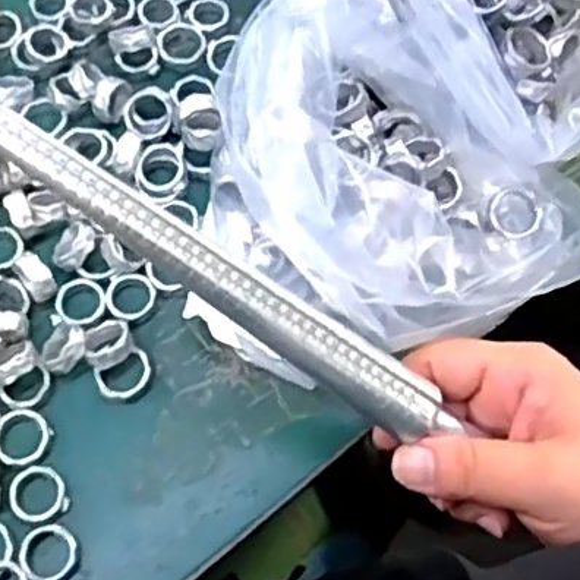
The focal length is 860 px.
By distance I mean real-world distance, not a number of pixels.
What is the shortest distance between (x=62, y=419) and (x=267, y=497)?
0.087 metres

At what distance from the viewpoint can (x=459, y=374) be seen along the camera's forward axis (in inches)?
12.45

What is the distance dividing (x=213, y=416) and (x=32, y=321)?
0.279 ft

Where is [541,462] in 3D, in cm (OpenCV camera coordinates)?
(8.4, 5.7, 29.1)

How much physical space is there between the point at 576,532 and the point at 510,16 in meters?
0.205

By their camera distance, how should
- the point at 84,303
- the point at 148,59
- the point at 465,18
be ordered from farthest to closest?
the point at 148,59, the point at 84,303, the point at 465,18

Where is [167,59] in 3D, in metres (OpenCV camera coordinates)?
(-0.059, -0.111, 0.403)

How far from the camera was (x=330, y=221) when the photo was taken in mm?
341

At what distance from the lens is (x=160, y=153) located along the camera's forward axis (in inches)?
14.69

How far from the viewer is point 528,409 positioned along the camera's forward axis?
30.7 centimetres

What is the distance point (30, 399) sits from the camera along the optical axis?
13.35 inches

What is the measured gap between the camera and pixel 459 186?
14.22 inches

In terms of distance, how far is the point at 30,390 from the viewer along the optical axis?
343 millimetres

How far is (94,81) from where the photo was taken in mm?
384

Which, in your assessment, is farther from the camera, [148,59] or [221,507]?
[148,59]

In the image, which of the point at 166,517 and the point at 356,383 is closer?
the point at 356,383

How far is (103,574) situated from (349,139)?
19.3cm

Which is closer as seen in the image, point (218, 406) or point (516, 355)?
point (516, 355)

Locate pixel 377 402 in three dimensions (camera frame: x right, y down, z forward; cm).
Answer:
(3.0, 3.8, 29.5)

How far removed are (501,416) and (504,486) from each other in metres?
0.029

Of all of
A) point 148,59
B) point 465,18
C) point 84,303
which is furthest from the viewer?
point 148,59

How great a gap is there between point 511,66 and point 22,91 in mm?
217

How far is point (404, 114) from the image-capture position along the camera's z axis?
367 millimetres
